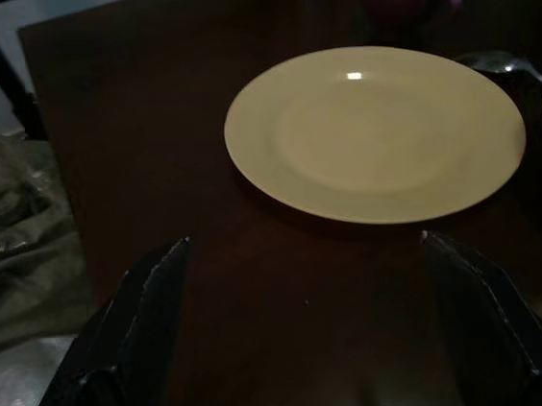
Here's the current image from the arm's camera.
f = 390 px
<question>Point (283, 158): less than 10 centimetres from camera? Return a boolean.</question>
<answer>false</answer>
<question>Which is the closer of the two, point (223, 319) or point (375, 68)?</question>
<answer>Point (223, 319) is nearer.</answer>
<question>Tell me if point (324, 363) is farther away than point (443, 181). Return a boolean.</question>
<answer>false</answer>
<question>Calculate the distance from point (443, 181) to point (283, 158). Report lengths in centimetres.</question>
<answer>Somewhere around 10.8 centimetres.</answer>
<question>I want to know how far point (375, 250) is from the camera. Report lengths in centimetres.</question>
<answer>Roughly 22.8 centimetres from the viewpoint.</answer>
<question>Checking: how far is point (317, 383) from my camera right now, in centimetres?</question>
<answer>About 18.2 centimetres.</answer>
